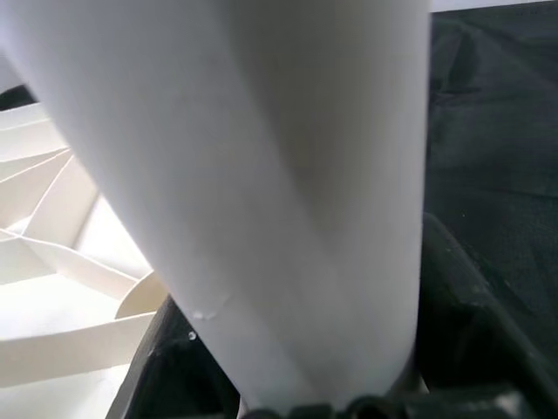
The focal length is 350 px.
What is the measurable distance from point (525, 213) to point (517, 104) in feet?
0.476

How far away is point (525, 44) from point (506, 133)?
0.134m

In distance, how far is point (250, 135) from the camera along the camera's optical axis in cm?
4.5

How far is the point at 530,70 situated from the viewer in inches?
12.56

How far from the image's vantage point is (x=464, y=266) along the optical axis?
0.201 feet

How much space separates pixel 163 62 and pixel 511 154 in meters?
0.263

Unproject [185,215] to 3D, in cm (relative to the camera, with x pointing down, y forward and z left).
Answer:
(0.1, 5.2, 1.4)

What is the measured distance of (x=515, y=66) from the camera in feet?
1.064

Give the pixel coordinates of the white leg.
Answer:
(261, 175)

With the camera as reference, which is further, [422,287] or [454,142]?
[454,142]

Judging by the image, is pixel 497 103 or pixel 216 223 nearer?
pixel 216 223

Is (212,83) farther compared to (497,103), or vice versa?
(497,103)

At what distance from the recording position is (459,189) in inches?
8.40

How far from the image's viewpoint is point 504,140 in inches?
9.96

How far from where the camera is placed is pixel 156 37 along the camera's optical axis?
40mm

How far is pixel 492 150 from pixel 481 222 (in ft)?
0.267

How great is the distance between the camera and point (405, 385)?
0.065 metres

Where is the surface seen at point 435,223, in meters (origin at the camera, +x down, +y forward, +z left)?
(0.004, 0.072, -0.032)
